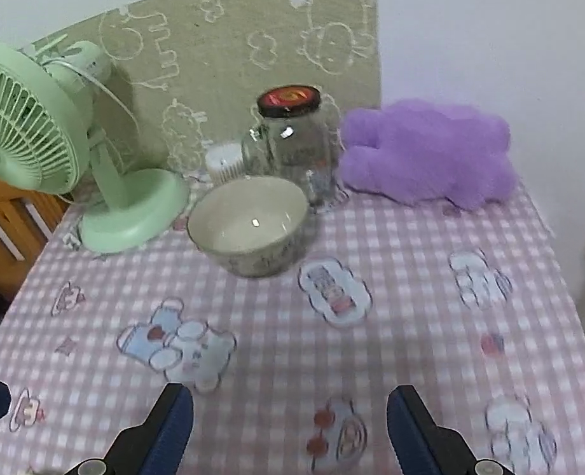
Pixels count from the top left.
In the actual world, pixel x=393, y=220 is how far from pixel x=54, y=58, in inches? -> They're about 17.8 in apart.
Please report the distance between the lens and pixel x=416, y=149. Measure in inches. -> 17.2 in or so.
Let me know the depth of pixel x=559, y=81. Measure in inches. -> 16.3 in, roughly.
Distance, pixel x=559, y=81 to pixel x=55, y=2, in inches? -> About 27.5 in apart.
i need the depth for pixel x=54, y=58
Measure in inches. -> Pixel x=54, y=58 sits about 14.4 in away.
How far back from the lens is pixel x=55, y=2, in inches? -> I'd say 16.0 in.
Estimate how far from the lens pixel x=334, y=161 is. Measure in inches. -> 19.1 in or so.
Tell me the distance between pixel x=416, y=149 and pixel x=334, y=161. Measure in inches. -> 4.1 in
